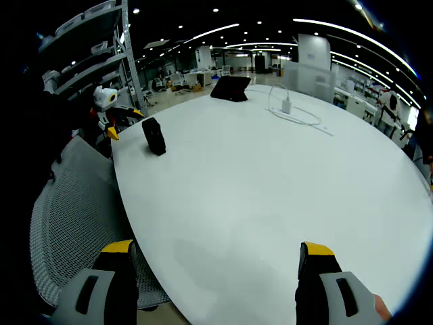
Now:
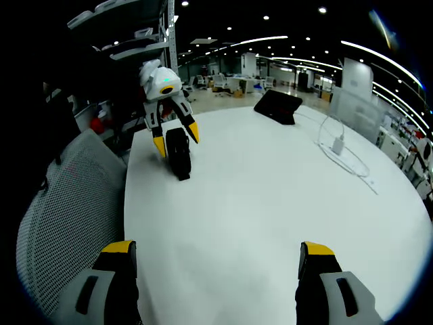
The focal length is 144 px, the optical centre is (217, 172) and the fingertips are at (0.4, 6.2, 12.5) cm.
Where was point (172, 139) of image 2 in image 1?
[147, 125]
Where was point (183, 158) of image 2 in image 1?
[158, 139]
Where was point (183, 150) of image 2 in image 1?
[158, 132]
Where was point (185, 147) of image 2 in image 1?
[158, 130]
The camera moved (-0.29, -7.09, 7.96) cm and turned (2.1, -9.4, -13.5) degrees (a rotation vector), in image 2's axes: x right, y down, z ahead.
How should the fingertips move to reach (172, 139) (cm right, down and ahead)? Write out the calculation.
Same point in image 1: (147, 125)
Lens distortion: too large to triangulate
Depth ≈ 29.0 cm
Right of the camera ≈ -9.5 cm
Down from the camera ≈ -7.0 cm
From the fingertips = (right, down, depth) − fingertips = (-9.5, -7.0, 29.0) − (0.4, 6.2, 12.5) = (-9.9, -13.2, 16.5) cm
Between the fingers? no
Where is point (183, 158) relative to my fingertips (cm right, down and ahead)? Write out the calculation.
Same point in image 1: (158, 139)
Lens distortion: too large to triangulate
Depth ≈ 28.7 cm
Right of the camera ≈ -6.9 cm
Down from the camera ≈ -3.0 cm
From the fingertips = (right, down, depth) − fingertips = (-6.9, -3.0, 28.7) − (0.4, 6.2, 12.5) = (-7.3, -9.2, 16.2) cm
Between the fingers? no
